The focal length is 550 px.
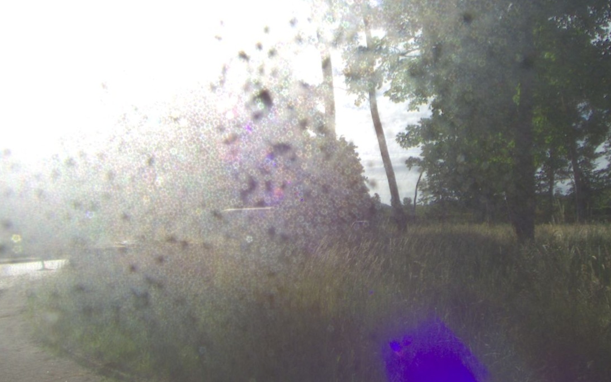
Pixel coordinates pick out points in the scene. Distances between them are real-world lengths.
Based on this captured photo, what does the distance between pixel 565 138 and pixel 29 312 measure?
15720mm

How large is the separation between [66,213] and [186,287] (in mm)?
41793

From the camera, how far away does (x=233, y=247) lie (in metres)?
9.74

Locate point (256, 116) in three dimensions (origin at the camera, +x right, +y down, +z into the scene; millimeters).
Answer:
(-1017, -1482, 11679)

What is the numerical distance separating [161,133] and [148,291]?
2.76m

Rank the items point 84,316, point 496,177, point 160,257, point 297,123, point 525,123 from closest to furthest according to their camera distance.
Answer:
1. point 84,316
2. point 160,257
3. point 525,123
4. point 496,177
5. point 297,123

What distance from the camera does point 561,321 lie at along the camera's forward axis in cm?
343

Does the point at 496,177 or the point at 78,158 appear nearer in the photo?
the point at 496,177

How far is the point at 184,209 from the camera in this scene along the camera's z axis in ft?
183

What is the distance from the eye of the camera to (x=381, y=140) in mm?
32985

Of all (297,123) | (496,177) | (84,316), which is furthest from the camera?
(297,123)

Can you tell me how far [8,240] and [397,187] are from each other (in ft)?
68.8

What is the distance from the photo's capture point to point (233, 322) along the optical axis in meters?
5.42

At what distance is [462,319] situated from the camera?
4.21 meters

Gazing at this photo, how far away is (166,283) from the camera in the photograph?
684 centimetres

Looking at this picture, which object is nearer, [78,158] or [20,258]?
[20,258]

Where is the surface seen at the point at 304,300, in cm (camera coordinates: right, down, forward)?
(-1, 108, 550)

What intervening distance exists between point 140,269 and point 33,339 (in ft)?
7.53

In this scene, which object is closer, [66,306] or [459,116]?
[66,306]

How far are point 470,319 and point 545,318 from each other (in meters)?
1.07

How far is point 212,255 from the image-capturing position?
8.12 m

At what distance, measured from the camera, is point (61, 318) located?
702 centimetres

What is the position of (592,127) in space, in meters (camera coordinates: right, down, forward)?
(21.54, -4.53, 40.73)
